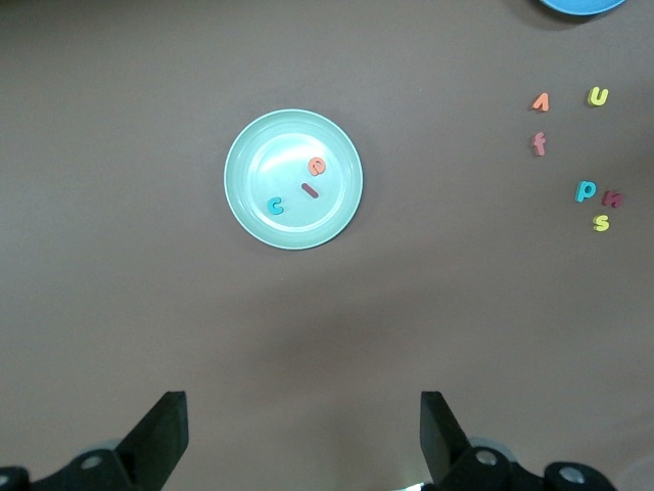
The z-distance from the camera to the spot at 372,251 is 23.9 inches.
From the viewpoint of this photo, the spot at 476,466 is 3.9 inches away.
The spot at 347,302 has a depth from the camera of 24.4 inches.
